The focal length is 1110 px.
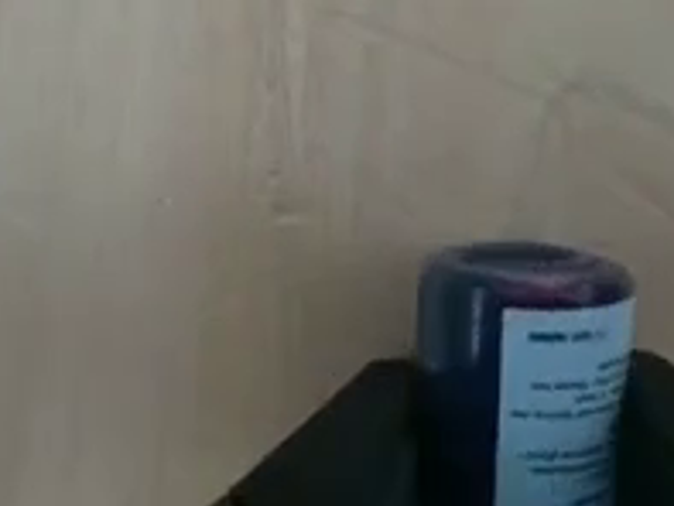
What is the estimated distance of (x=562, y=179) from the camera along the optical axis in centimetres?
10.3

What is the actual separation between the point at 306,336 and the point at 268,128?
2.0 centimetres

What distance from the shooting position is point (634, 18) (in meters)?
0.100

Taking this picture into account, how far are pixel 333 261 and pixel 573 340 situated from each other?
28 millimetres

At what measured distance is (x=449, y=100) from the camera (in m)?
0.101

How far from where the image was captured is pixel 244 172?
0.102 m

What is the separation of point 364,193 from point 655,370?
3.1 cm

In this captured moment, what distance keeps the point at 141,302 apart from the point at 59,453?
0.054 feet

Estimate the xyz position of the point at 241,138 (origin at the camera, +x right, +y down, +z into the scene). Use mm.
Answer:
(-9, -11, 102)

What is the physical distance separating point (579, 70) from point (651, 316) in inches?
0.96

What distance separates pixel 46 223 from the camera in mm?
103

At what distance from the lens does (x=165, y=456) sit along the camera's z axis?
106 mm

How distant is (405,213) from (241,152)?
0.053 ft

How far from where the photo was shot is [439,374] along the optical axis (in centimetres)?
8.8

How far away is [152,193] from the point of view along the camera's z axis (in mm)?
102

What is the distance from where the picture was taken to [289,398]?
0.347ft

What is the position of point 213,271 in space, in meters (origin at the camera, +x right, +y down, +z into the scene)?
(-0.011, 0.002, 0.104)

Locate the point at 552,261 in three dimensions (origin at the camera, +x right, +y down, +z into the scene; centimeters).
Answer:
(1.8, 0.1, 9.3)
